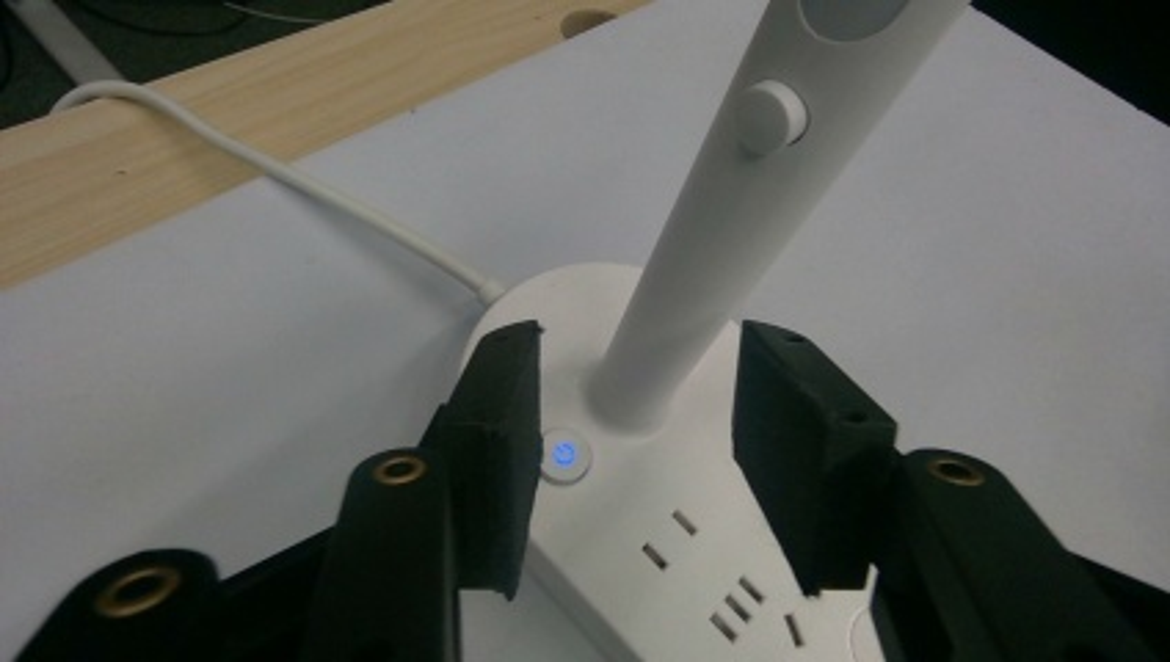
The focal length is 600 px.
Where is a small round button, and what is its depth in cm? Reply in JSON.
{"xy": [567, 462], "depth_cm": 16.7}
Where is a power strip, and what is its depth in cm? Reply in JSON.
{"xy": [655, 558], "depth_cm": 16.1}
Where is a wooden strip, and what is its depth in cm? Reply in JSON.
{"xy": [103, 169], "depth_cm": 24.5}
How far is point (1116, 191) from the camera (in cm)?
33.0
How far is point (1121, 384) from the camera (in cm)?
26.3
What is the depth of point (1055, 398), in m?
0.252
